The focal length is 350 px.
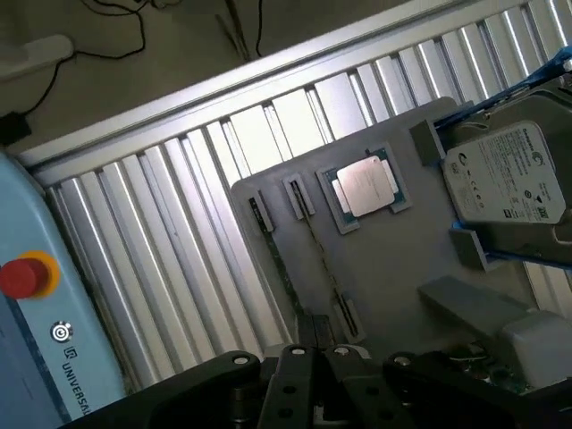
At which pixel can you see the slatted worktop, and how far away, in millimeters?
(180,259), 316 millimeters

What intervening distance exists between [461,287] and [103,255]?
30.1cm

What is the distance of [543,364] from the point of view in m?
0.167

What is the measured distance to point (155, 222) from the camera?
313mm

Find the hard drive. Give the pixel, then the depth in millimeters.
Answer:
[509, 174], 213 millimeters

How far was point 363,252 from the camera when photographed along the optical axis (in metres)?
0.303

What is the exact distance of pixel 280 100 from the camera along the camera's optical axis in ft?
1.010

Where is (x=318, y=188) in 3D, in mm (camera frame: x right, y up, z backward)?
(28, 26, -301)

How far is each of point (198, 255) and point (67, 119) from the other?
1.136 m

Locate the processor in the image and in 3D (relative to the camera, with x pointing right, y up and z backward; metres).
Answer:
[366,188], at (0.067, 0.025, -0.288)

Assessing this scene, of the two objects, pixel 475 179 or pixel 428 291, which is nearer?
pixel 475 179

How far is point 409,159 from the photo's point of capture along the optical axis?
0.301m

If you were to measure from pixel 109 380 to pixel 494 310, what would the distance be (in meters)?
0.282

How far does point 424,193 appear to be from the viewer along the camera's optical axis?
30.2cm

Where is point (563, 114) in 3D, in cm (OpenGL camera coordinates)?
(13.0, 4.8, -16.2)

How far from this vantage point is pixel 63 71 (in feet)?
3.828

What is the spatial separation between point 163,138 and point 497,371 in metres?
0.318

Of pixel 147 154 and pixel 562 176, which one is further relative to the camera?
pixel 147 154

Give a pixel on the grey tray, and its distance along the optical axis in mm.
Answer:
(402, 269), 304 mm

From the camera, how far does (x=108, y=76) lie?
1163mm

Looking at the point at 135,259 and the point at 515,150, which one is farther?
the point at 135,259
